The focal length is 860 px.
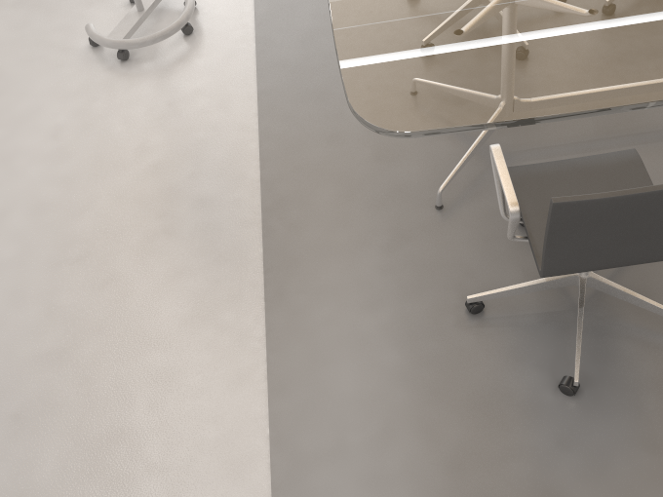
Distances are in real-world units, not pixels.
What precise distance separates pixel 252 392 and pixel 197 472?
31 cm

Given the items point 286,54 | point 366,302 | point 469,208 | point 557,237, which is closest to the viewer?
point 557,237

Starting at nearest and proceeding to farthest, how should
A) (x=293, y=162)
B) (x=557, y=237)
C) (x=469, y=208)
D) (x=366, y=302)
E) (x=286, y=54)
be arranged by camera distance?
1. (x=557, y=237)
2. (x=366, y=302)
3. (x=469, y=208)
4. (x=293, y=162)
5. (x=286, y=54)

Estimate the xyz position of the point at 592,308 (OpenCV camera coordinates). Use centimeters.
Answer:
(86, 20, 287)

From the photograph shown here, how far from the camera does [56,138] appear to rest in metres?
3.77

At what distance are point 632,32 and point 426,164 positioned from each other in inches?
39.0

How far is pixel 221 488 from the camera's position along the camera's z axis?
8.67 ft

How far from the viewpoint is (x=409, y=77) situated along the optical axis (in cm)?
263

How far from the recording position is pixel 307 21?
13.4 feet

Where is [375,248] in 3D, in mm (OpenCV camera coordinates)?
(161, -3, 3150)

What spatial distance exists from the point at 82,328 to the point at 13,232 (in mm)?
624

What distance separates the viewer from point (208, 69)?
3.95 meters

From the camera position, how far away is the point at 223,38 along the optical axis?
4.08m

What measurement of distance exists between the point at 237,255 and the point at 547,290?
1120 millimetres

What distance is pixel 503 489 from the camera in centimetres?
253

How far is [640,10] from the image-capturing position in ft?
8.83

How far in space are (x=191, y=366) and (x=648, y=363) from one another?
1.47 meters

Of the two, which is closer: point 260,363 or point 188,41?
point 260,363

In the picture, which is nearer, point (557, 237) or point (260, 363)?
point (557, 237)

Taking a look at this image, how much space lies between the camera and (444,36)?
2.73 meters

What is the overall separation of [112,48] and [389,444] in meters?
2.38

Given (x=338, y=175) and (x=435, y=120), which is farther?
(x=338, y=175)

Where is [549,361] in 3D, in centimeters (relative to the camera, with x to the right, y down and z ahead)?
(69, 36, 277)
